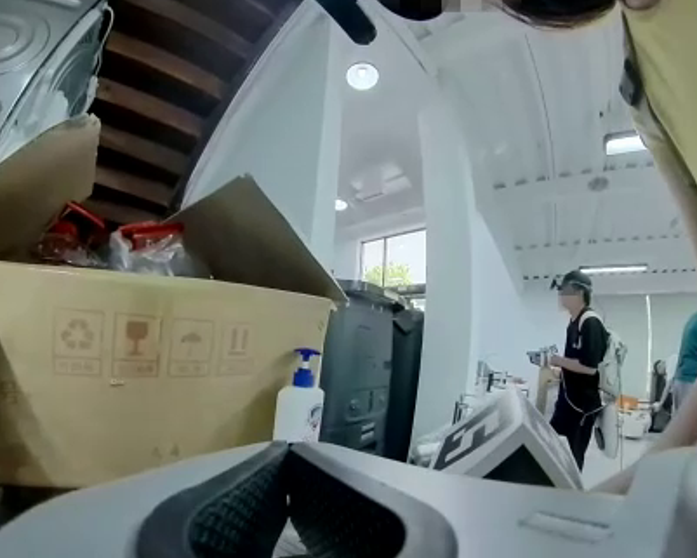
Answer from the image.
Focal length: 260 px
distance from camera to the spot at (303, 348) (centimeters)?
Answer:
about 35.4 centimetres
how far the spot at (517, 296) from the spot at (303, 348)
In centimeters, please.
Answer:
about 615.7 centimetres
Tell me the distance between the camera and the spot at (179, 258). In centimeters, please.
Answer:
about 46.7 centimetres
The spot at (73, 358) or the spot at (367, 106): which one is farther away from the camera?
Answer:
the spot at (367, 106)
What's the camera's distance to the spot at (517, 296) (centimeters)?
Answer:
about 534.0 centimetres
So how far is the spot at (179, 258) from the spot at (73, 358) (centimeters)?
Answer:
about 34.4 centimetres
What's the distance from my viewpoint to the spot at (291, 254) (centimeters)?
Answer:
about 39.6 centimetres
Tell me how far into the scene the spot at (525, 318) sits, measured from the camera. In centimeters, please.
Answer:
about 546.2 centimetres
